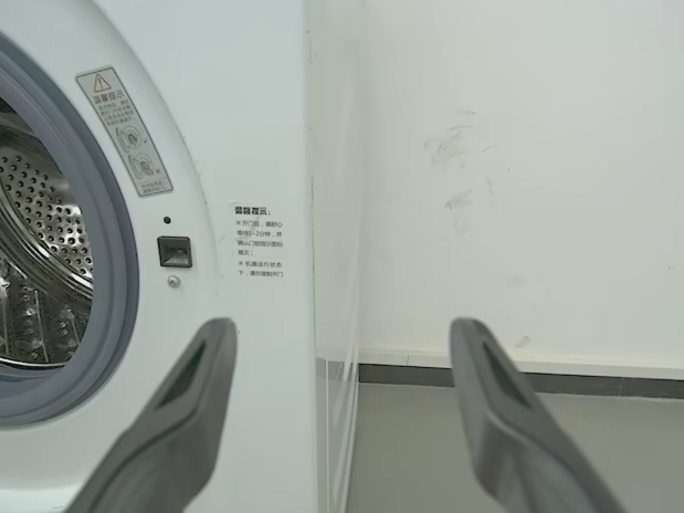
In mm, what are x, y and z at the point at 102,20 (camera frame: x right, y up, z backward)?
(-140, 138, -326)

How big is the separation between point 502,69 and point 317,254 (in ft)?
2.168

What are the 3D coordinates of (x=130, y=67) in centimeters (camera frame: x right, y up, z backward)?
(-12.9, 11.4, -33.8)

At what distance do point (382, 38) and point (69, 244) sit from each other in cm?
59.4

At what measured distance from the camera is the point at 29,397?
443 mm

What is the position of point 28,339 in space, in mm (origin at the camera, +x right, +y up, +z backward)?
(-424, -112, -718)

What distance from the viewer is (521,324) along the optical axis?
1.021 metres

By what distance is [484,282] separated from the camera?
100.5cm

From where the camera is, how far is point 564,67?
34.69 inches

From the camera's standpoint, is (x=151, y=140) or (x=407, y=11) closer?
(x=151, y=140)

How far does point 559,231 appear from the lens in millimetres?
958

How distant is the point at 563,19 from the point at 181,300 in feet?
2.494

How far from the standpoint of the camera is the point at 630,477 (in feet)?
2.738

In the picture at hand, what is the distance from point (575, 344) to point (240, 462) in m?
0.792

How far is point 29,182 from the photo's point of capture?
2.693 feet

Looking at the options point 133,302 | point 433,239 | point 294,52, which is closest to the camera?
point 294,52

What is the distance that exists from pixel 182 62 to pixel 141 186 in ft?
0.299

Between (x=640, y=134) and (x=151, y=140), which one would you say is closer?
(x=151, y=140)

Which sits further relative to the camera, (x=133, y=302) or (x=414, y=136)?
(x=414, y=136)

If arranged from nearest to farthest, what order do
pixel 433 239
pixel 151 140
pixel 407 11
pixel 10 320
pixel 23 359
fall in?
1. pixel 151 140
2. pixel 23 359
3. pixel 10 320
4. pixel 407 11
5. pixel 433 239

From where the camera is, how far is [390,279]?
3.382ft

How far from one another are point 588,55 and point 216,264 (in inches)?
29.85

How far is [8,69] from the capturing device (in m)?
0.349
